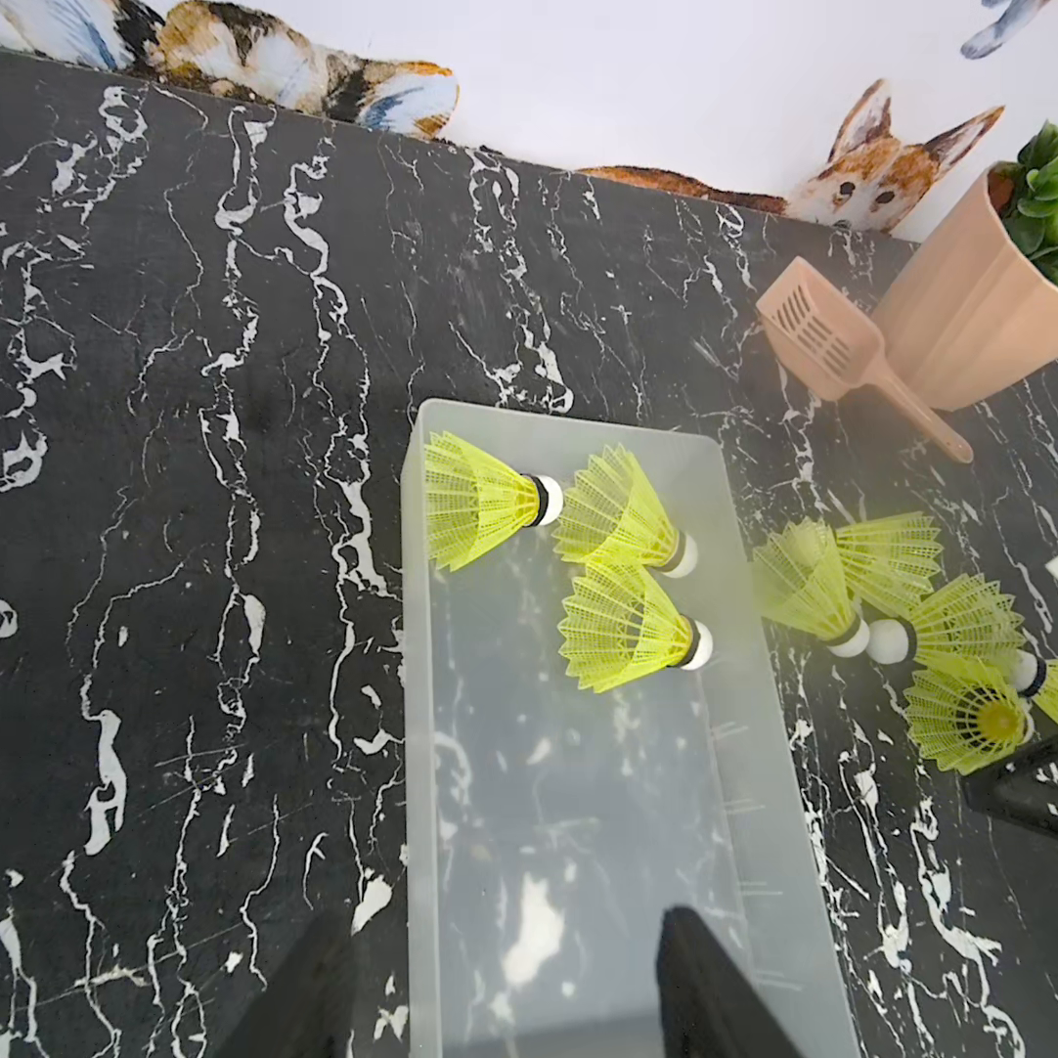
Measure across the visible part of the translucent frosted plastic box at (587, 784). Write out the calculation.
True size ≈ 17.8 cm
Endpoints: (406, 788), (795, 781)
Size in the image = √((795 - 406)² + (788 - 781)²) = 389 px
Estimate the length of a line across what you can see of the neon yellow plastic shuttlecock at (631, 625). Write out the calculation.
True size ≈ 5.4 cm
Endpoints: (616, 564), (644, 675)
Size in the image = √((644 - 616)² + (675 - 564)²) = 114 px
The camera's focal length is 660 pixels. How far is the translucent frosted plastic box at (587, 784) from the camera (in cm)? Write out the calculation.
Distance = focal length × true size / size in the image = 660 × 17.8 / 389 = 30.2 cm
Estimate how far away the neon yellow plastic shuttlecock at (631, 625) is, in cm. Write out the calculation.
Distance = focal length × true size / size in the image = 660 × 5.4 / 114 = 31.3 cm
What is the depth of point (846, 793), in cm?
37.1
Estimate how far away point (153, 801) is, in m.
0.266
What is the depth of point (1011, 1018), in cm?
35.0
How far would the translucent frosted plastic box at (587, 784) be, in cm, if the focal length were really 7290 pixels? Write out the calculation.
Distance = focal length × true size / size in the image = 7290 × 17.8 / 389 = 333.6 cm
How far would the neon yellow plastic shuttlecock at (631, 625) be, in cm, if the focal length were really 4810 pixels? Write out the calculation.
Distance = focal length × true size / size in the image = 4810 × 5.4 / 114 = 227.8 cm
